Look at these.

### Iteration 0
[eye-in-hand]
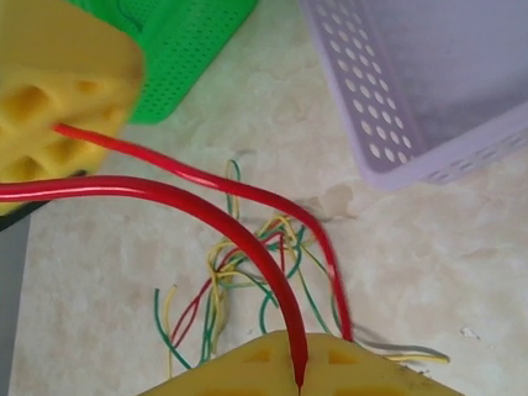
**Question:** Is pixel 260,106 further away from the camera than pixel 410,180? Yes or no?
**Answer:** yes


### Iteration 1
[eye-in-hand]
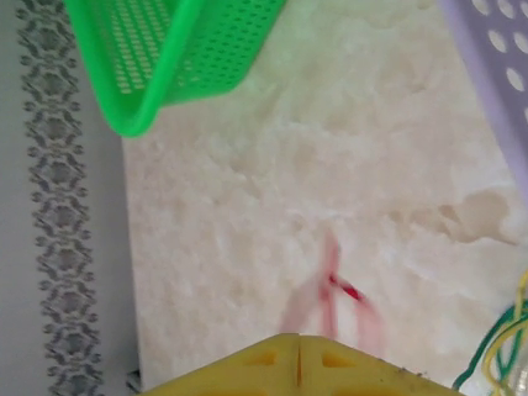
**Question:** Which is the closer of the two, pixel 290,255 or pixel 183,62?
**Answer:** pixel 183,62

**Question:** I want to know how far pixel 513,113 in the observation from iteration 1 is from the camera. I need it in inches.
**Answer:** around 5.6 inches


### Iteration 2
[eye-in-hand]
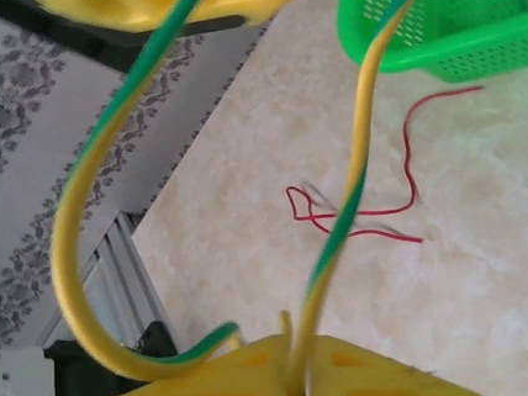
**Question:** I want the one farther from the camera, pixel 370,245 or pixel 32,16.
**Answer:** pixel 370,245

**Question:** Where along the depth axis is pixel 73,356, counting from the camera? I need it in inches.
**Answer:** around 17.0 inches

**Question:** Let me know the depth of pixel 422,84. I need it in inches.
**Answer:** around 16.3 inches

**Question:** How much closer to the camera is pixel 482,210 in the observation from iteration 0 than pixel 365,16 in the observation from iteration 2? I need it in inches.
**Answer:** 3.5 inches

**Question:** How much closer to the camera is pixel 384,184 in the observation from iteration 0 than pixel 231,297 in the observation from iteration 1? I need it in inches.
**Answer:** 8.7 inches


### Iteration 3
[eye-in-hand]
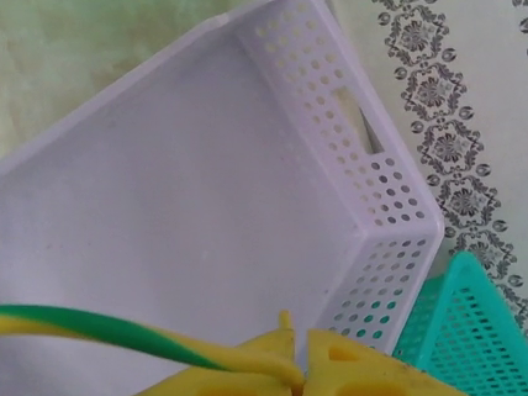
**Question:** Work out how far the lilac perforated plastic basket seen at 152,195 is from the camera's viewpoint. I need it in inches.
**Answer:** around 13.2 inches

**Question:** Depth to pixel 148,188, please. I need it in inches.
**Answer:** around 13.2 inches

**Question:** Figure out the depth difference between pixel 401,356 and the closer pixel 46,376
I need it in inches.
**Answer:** around 2.8 inches

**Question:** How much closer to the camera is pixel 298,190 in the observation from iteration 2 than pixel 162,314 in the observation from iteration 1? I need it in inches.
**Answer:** 4.9 inches


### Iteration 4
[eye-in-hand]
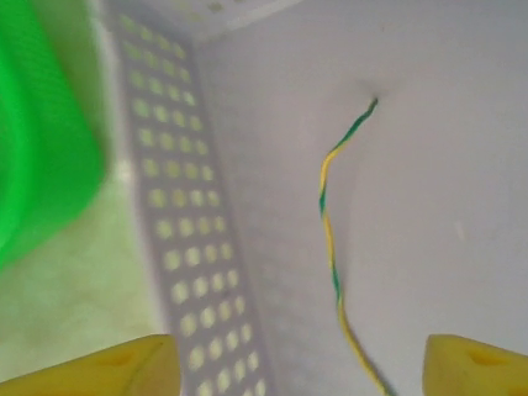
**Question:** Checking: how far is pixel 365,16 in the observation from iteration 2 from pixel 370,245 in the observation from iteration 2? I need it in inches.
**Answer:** around 7.3 inches

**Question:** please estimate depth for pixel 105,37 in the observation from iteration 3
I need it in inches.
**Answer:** around 13.1 inches


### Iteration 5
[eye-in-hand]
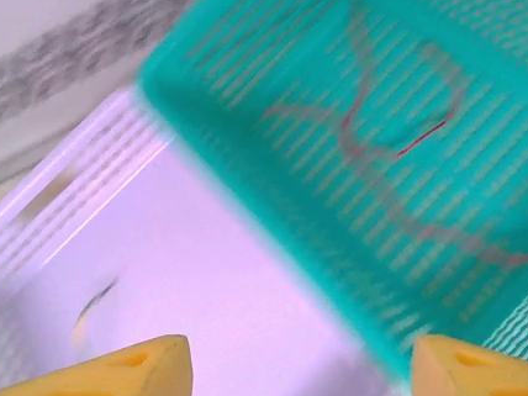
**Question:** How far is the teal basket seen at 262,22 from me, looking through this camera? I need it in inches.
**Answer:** around 16.6 inches

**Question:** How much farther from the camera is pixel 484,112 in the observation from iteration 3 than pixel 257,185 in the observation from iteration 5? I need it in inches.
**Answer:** 3.9 inches

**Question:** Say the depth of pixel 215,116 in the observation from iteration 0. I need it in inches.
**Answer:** around 18.2 inches

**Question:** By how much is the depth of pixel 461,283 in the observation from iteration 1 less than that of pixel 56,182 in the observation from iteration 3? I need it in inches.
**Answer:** 1.7 inches

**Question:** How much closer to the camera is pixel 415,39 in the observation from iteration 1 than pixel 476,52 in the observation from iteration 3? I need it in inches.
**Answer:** 7.1 inches

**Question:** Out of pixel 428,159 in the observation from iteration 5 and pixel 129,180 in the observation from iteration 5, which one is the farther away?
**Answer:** pixel 129,180 in the observation from iteration 5

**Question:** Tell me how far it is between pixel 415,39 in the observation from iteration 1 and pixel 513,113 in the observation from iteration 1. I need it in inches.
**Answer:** around 5.2 inches

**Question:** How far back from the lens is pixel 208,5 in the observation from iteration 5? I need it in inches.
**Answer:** around 15.1 inches

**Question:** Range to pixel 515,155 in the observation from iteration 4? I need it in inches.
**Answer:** around 9.1 inches

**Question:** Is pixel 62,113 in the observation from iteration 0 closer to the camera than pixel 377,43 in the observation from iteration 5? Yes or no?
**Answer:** yes

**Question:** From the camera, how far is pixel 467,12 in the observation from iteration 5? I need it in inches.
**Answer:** around 14.9 inches

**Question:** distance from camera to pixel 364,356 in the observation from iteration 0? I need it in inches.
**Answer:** around 3.2 inches

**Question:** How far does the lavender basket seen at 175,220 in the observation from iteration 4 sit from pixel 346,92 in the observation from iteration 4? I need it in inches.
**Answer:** around 4.5 inches

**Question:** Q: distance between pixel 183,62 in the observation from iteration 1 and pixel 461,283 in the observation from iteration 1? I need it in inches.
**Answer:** around 8.7 inches

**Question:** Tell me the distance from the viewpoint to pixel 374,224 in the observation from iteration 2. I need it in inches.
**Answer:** around 16.0 inches

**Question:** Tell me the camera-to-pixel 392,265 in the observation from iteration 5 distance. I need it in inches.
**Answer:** around 14.8 inches

